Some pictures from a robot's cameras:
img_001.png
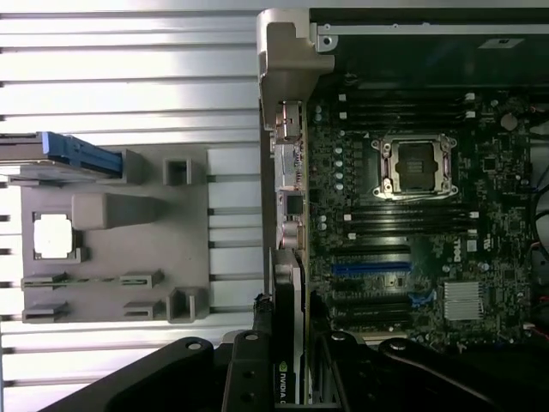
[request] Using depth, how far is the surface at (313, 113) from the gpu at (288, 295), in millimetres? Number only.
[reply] 302
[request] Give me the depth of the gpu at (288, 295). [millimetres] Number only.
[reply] 138
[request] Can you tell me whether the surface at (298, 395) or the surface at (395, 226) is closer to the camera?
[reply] surface at (298, 395)
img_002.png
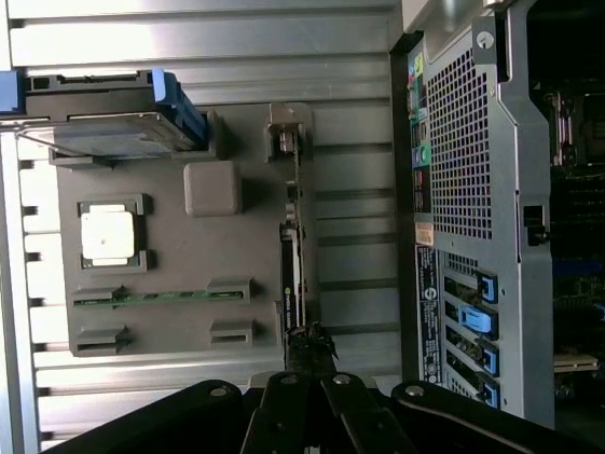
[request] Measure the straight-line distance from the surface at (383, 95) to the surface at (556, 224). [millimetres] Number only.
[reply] 188
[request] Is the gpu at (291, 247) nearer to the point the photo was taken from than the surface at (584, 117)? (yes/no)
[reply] yes
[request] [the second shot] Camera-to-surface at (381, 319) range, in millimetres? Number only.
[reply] 385
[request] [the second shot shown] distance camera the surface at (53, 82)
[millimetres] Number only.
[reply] 208
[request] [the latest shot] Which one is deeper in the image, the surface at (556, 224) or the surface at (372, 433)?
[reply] surface at (556, 224)
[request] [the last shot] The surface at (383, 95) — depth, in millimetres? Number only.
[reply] 377
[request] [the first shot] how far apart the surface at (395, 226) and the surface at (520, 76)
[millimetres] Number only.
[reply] 214
